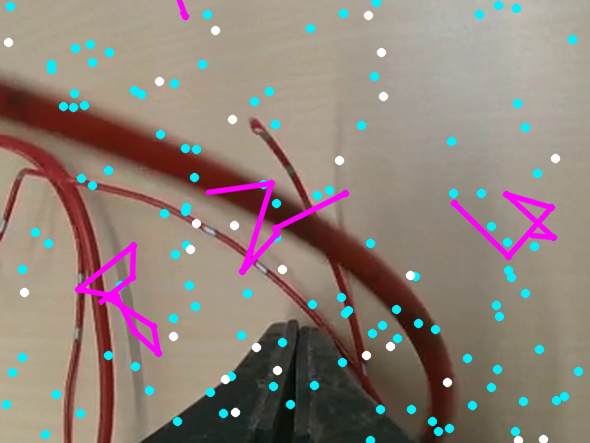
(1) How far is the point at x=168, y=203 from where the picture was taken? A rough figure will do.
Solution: The depth is 16 cm.
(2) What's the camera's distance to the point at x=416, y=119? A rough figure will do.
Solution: The point at x=416, y=119 sits about 14 cm away.
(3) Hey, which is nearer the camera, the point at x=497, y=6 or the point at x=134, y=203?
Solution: The point at x=497, y=6, by the look of it.
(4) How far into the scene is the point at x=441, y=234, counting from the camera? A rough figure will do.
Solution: Close to 14 cm.
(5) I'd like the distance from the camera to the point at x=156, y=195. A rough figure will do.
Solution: Close to 16 cm.
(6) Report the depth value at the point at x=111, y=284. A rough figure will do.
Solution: Looks like 17 cm.
